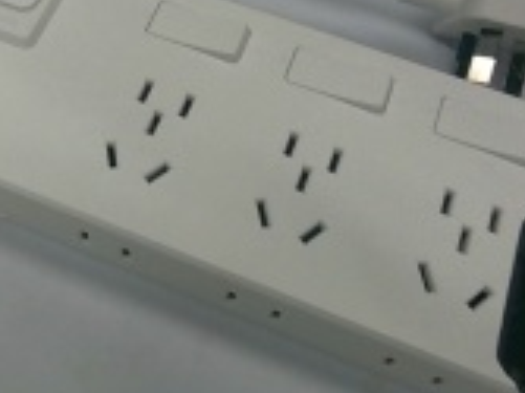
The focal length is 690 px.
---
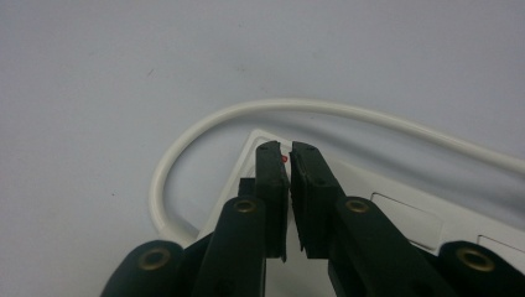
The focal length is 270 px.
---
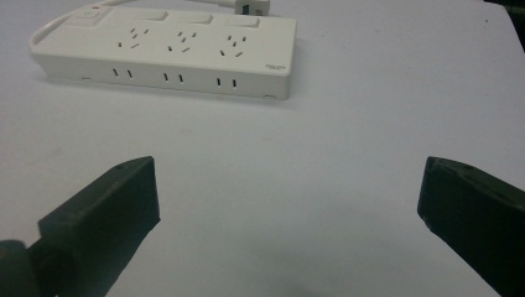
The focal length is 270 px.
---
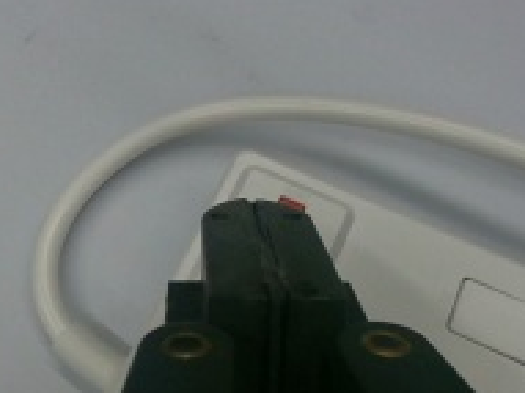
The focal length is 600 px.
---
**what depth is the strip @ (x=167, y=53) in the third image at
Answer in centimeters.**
21.5 cm

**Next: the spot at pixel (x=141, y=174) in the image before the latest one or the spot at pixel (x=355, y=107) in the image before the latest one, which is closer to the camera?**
the spot at pixel (x=141, y=174) in the image before the latest one

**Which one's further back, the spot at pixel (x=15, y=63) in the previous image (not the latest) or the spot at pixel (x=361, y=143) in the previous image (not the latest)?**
the spot at pixel (x=15, y=63) in the previous image (not the latest)

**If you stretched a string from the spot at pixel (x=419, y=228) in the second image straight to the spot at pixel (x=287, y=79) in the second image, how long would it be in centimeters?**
10.6 cm

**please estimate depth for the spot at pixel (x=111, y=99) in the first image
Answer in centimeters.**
19.2 cm

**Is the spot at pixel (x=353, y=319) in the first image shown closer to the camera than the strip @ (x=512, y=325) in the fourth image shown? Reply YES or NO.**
NO

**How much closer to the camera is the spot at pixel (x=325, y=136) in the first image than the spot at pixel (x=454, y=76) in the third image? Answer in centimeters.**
3.6 cm

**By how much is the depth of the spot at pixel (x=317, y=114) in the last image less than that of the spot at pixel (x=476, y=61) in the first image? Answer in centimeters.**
7.0 cm

